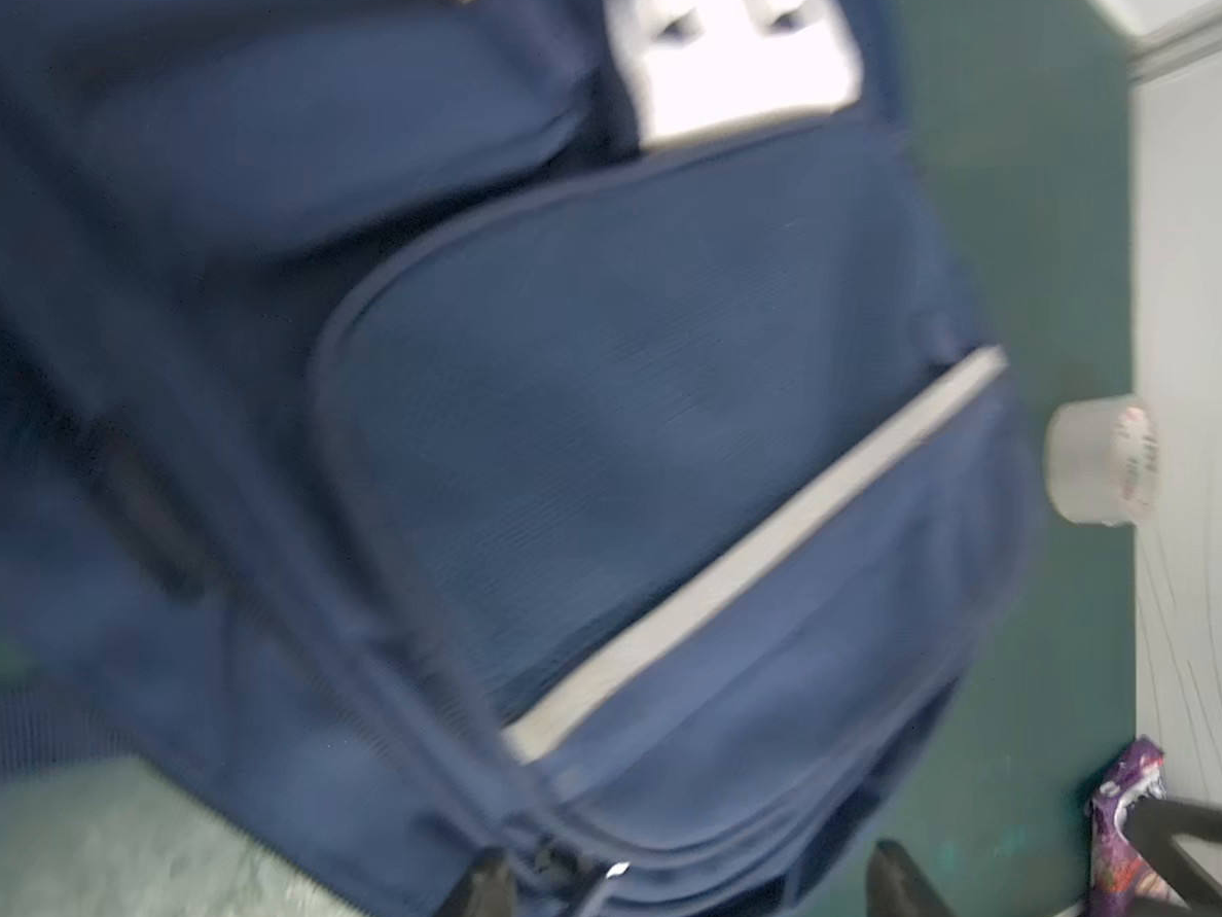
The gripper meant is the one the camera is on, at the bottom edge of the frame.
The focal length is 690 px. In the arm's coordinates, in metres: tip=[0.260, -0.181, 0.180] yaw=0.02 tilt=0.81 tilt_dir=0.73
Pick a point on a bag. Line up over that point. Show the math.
Bag: pixel (400, 350)
Where the gripper would land: (471, 757)
Offset right in the picture ≈ -0.011 m
Offset up in the picture ≈ 0.084 m
Picture right, in the arm's axes = (cos(yaw), sin(yaw)) = (cos(0.02), sin(0.02)) = (1.000, 0.020)
Picture up, in the arm's axes = (-sin(yaw), cos(yaw)) = (-0.020, 1.000)
Move = offset right × picture right + offset up × picture up = -0.011 × (1.000, 0.020) + 0.084 × (-0.020, 1.000) = (-0.013, 0.084) m
Goal = tip + move = (0.260, -0.181) + (-0.013, 0.084) = (0.247, -0.097) m
Distance to move = √((-0.013)² + 0.084²) = 0.085 m
Lined up to begin with (within 0.02 m)? 0.085 ≥ 0.02, so no
